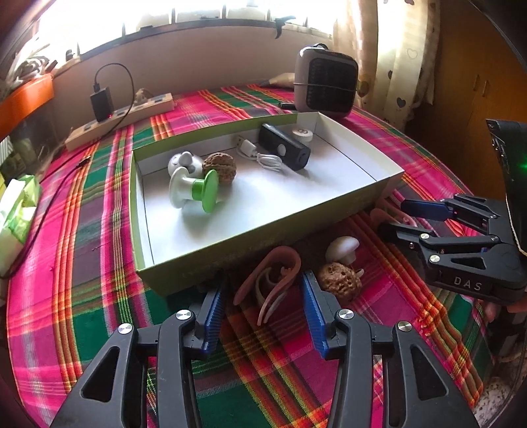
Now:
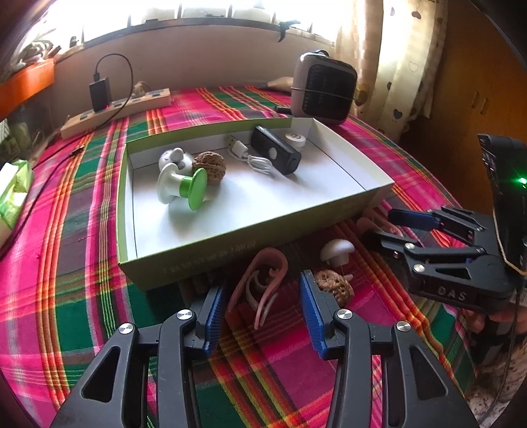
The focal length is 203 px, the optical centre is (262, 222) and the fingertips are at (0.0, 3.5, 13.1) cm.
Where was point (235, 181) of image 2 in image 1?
[246, 181]
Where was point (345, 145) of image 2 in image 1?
[353, 136]
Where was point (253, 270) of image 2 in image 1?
[262, 269]
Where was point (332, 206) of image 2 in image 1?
[344, 200]
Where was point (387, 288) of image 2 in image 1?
[404, 278]
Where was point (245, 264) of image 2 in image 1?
[255, 264]
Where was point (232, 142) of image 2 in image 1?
[240, 141]
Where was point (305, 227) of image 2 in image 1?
[319, 221]
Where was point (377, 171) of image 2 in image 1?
[386, 161]
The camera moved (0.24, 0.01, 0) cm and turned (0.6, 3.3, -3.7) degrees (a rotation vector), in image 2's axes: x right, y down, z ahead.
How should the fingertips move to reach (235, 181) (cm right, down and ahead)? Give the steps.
Same point in image 1: (246, 181)
Lens distortion: small
Without the rotation = (246, 181) rotated by (-0.6, -3.3, 3.7) degrees = (237, 182)
Parallax in x = 237 - 235 = 2 px, too small to triangulate
Estimated depth: about 18.8 cm
Right of the camera = (x - centre x) * depth / focal length = (235 - 262) * 18.8 / 203 = -2.5 cm
Down from the camera = (y - centre y) * depth / focal length = (181 - 222) * 18.8 / 203 = -3.8 cm
Offset = (right, down, depth) - fingertips = (-2.5, -3.8, 18.8) - (0.0, 3.5, 13.1) = (-2.5, -7.3, 5.7) cm
Between the fingers? no
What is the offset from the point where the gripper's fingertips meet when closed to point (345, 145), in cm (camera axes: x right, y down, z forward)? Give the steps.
Same point in image 1: (353, 136)
Lens distortion: too large to triangulate
Estimated depth: about 21.7 cm
Right of the camera: about 10.0 cm
Down from the camera: about -9.3 cm
Offset = (right, down, depth) - fingertips = (10.0, -9.3, 21.7) - (0.0, 3.5, 13.1) = (10.0, -12.8, 8.6) cm
Between the fingers? no
